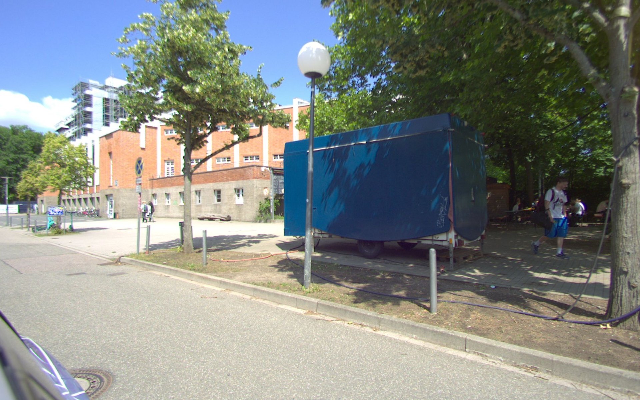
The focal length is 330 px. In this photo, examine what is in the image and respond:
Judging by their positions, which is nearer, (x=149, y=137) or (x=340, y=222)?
(x=340, y=222)

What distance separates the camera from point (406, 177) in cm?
694

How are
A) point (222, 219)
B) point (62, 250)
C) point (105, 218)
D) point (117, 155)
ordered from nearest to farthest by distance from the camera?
point (62, 250), point (222, 219), point (117, 155), point (105, 218)

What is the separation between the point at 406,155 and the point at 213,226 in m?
19.2

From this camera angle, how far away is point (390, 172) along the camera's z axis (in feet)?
23.5

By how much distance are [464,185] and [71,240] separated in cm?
1794

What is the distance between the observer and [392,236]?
280 inches

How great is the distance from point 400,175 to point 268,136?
2804cm

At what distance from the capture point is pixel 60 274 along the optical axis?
7.86 meters

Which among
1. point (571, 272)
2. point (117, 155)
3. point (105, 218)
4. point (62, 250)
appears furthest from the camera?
point (105, 218)

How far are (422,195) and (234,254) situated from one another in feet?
18.3

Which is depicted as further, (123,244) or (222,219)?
(222,219)

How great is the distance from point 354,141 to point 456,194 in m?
2.59

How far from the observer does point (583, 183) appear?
2214 cm

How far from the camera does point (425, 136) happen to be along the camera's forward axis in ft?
22.0

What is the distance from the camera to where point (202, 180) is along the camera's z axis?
95.5 feet

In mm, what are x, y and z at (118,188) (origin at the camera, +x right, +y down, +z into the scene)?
(-20291, -1059, 34298)

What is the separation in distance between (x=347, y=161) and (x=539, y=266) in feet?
14.8

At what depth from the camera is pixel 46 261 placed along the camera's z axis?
32.3 feet

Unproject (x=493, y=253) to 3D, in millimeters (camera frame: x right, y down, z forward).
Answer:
(4641, 1378, 8639)

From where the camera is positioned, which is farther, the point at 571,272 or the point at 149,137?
the point at 149,137

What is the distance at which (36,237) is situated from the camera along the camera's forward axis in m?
17.9

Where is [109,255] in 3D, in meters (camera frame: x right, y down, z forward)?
(-6.96, 1.85, 11.24)
